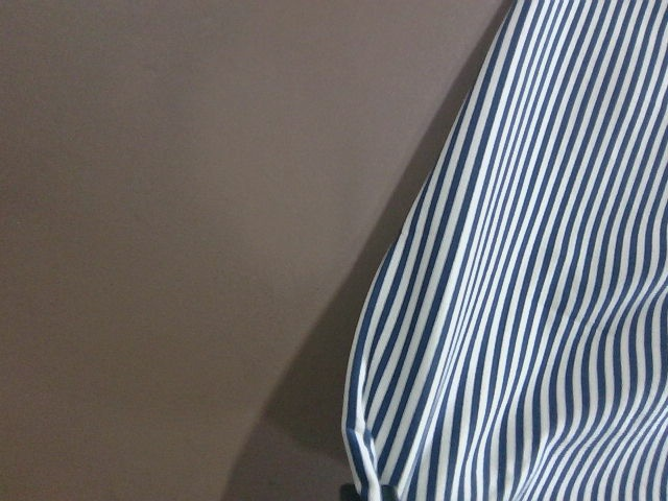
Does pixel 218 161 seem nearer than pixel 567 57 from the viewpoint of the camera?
Yes

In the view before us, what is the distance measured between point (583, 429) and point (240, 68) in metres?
0.221

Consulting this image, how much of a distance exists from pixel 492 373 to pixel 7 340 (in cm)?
20.1

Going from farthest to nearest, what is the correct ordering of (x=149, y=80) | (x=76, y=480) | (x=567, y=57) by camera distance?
(x=567, y=57) > (x=149, y=80) > (x=76, y=480)

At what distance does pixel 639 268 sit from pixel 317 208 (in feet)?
0.501

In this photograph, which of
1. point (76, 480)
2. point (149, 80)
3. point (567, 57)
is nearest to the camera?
point (76, 480)

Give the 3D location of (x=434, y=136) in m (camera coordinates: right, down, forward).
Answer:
(0.046, -0.054, 0.224)

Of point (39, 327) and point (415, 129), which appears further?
point (415, 129)

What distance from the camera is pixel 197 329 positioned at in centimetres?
20.2

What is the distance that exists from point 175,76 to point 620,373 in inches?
9.39

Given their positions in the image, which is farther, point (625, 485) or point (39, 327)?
point (625, 485)

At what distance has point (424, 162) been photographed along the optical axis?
22.2cm

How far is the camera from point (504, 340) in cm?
21.7

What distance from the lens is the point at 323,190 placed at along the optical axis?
21.5 centimetres

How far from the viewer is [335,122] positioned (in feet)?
0.719

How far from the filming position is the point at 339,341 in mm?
208

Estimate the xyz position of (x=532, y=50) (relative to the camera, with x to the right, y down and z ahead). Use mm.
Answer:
(95, -98, 233)

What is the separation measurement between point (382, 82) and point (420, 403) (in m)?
0.143

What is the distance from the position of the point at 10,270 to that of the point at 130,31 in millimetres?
114

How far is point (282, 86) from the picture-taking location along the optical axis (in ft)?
0.716

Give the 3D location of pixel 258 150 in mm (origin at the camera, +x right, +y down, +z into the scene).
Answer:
(-33, -45, 214)

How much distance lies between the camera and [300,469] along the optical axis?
200 millimetres

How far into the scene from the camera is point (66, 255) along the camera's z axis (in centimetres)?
19.9
